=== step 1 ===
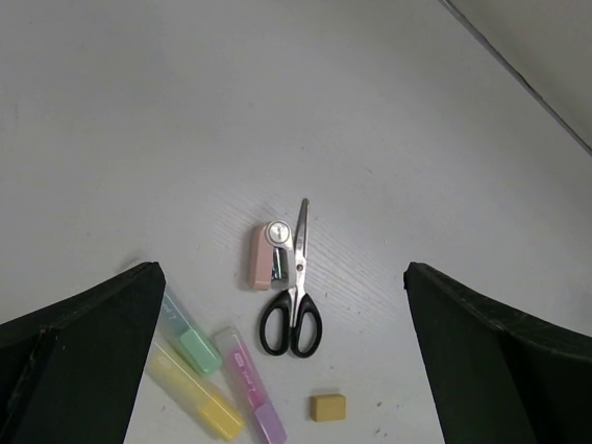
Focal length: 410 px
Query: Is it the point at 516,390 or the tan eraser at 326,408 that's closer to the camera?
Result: the point at 516,390
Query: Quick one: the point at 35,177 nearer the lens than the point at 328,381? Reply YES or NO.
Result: YES
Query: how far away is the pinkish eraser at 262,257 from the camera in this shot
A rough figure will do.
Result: roughly 372 millimetres
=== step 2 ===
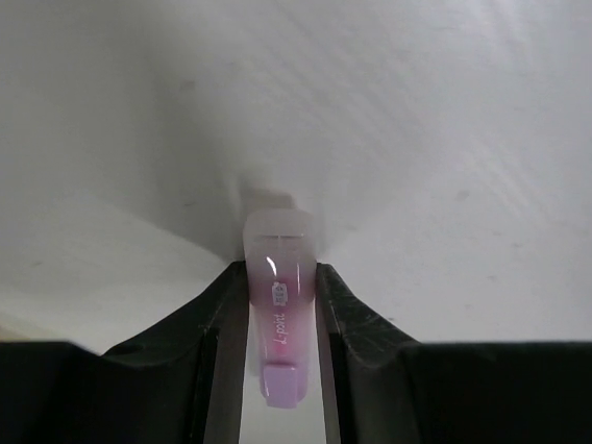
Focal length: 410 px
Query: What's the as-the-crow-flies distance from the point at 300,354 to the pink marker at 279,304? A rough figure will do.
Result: roughly 32 millimetres
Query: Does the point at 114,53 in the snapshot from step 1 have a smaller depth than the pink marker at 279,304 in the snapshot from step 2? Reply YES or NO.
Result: NO
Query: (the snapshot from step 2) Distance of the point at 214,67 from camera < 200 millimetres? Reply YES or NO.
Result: YES
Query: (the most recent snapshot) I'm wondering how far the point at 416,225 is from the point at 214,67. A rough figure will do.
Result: roughly 90 millimetres
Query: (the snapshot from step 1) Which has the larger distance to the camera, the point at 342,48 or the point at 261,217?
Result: the point at 342,48
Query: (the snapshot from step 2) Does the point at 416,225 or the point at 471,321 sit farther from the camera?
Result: the point at 471,321
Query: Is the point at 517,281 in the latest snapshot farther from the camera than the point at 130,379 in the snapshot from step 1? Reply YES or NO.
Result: YES
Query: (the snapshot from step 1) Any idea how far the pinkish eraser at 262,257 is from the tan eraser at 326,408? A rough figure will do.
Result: roughly 160 millimetres
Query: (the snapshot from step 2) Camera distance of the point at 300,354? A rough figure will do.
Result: roughly 169 millimetres
